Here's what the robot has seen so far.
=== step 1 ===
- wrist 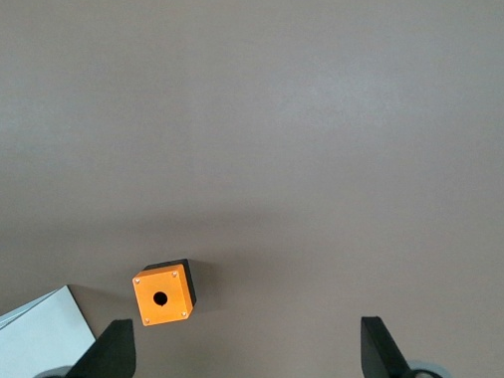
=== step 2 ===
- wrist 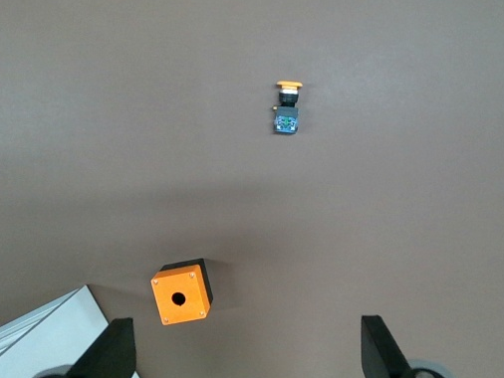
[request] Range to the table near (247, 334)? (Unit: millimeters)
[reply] 674
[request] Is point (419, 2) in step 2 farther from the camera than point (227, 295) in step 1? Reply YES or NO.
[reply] NO.
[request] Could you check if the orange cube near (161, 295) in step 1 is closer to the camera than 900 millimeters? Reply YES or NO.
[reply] YES.
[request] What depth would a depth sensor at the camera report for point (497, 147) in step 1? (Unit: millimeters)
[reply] 588
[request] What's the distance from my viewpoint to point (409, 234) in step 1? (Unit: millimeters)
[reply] 615
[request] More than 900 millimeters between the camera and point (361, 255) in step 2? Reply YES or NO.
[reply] NO.
